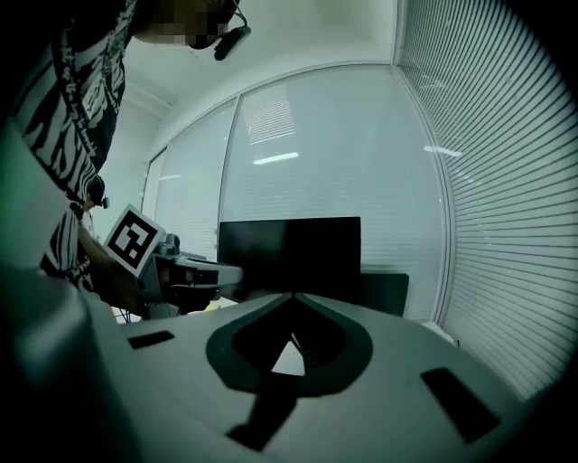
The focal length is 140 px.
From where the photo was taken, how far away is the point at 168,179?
4.028ft

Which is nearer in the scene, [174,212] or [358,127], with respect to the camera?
[358,127]

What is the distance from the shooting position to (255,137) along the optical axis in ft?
2.633

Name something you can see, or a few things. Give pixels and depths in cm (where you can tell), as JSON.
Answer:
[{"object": "monitor", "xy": [289, 249], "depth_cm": 48.4}, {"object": "blinds", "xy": [488, 182]}]

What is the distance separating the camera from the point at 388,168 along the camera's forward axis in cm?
53.5

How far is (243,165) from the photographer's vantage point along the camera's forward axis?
32.09 inches

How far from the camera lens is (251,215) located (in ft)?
2.511

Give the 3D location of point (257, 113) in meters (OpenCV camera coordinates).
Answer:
(-0.252, -0.845, 0.818)

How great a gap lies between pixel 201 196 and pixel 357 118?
1178 mm

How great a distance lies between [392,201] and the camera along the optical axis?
1.734 ft

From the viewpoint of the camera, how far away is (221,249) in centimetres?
61.9

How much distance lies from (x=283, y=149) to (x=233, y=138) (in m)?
0.471

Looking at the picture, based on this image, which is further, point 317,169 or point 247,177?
point 247,177

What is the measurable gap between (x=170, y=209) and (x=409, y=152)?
198.4 cm

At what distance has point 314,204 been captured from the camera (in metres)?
0.648

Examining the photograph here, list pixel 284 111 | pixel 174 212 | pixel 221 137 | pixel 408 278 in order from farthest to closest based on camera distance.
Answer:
pixel 174 212, pixel 221 137, pixel 284 111, pixel 408 278

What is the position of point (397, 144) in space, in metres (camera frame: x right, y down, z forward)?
(0.534, -0.419, 0.516)

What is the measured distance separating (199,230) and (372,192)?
1.155 meters
